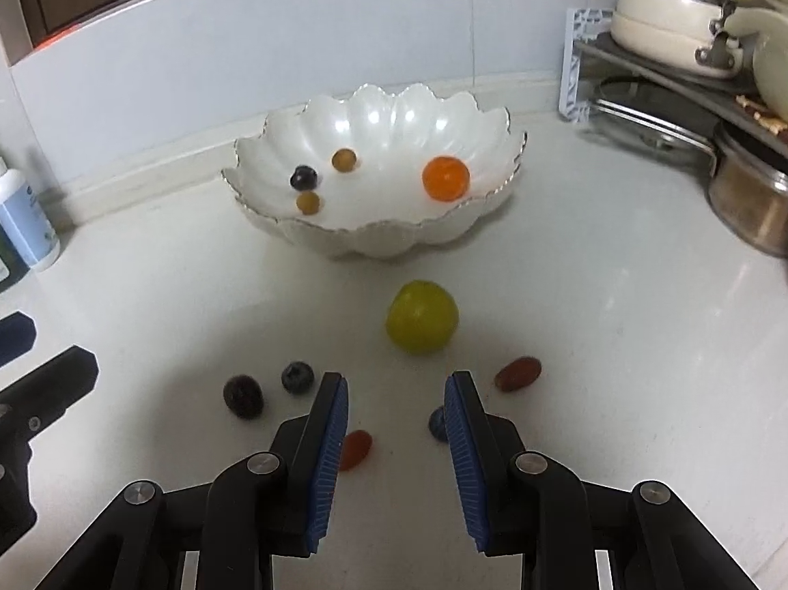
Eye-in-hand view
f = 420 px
> When adding a border on one side to centre the reddish oblong fruit at (517, 374), which side is left without a border, right or left?
Left
> If you listed the objects in the order a Hebrew reader scans a line, which comes last, the blueberry or the green round fruit at (421, 316)?
The blueberry
> Taking image rows numbered from the bottom, is the row of the small red fruit at (356, 447) minus the row of the green round fruit at (421, 316) positive or negative?
Negative
> Interpolating halfway from the reddish oblong fruit at (517, 374) toward the blueberry, is the new point to the left or right of where you started?
Left
> Which direction, right or left, must x grow across the image so that the green round fruit at (421, 316) gets a smaller x than the dark berry?
Left
